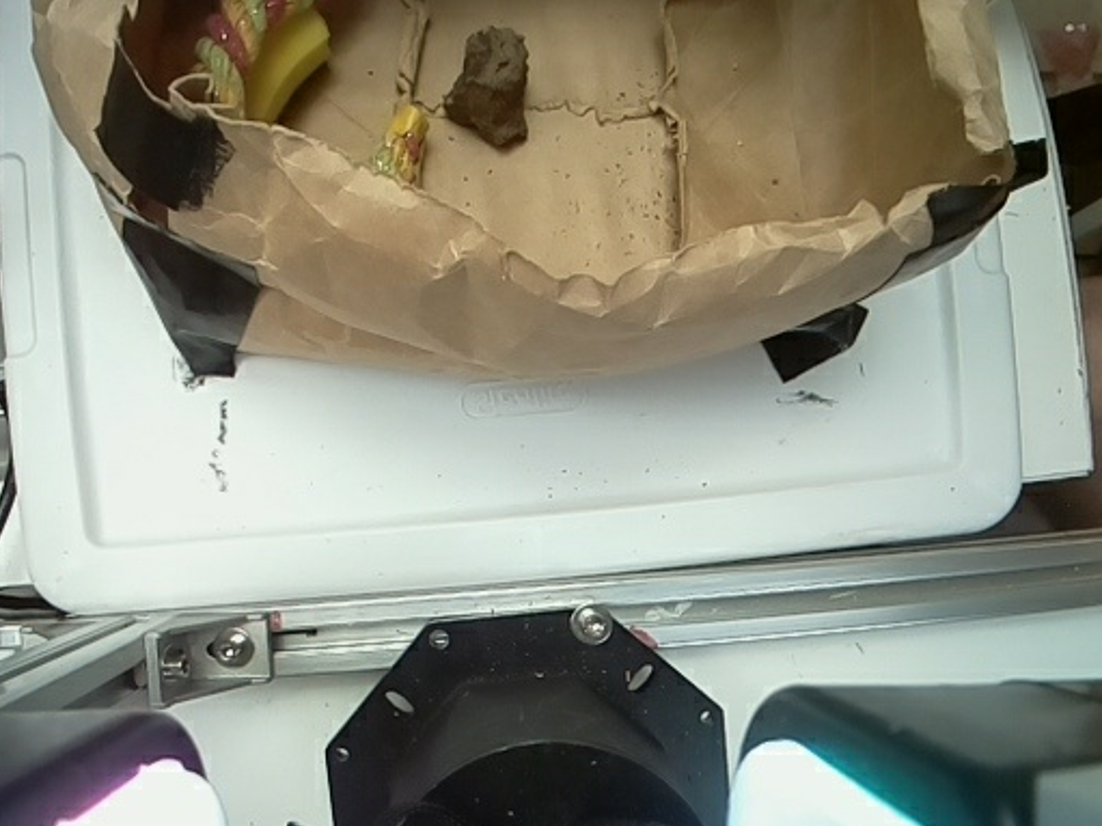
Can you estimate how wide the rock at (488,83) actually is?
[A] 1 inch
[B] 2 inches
A
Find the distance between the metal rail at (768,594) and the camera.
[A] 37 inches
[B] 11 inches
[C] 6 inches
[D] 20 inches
B
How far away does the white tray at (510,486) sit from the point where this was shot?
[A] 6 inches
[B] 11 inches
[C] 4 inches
B
